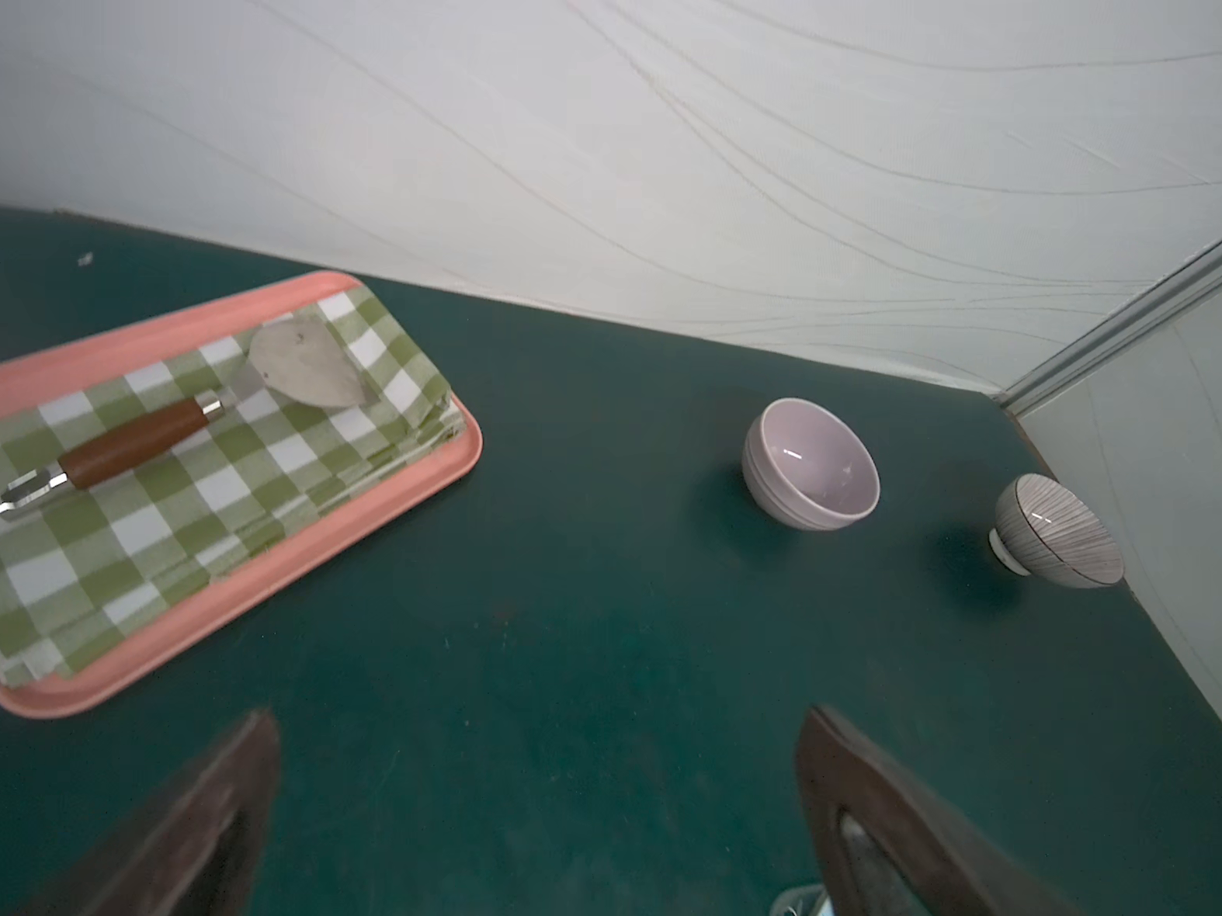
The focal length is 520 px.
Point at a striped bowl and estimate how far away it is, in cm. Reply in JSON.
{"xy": [1077, 548], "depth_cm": 51.5}
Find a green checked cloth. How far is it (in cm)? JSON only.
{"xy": [73, 574], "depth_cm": 28.0}
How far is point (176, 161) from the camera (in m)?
0.41
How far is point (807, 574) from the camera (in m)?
0.45
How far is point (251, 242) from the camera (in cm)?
46.5
